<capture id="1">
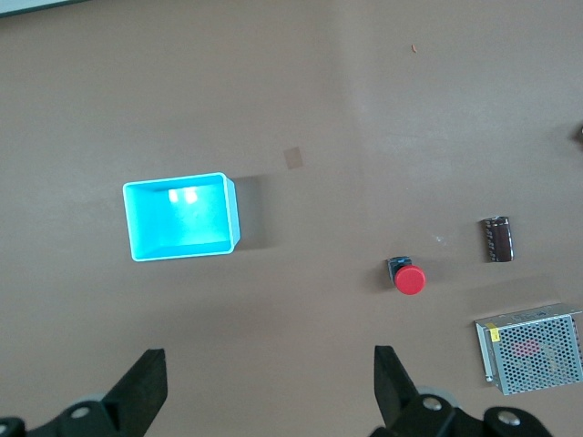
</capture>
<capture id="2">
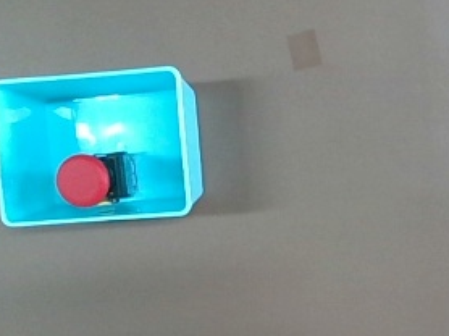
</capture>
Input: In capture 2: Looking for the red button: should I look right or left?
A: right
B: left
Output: B
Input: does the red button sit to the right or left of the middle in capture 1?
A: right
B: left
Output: A
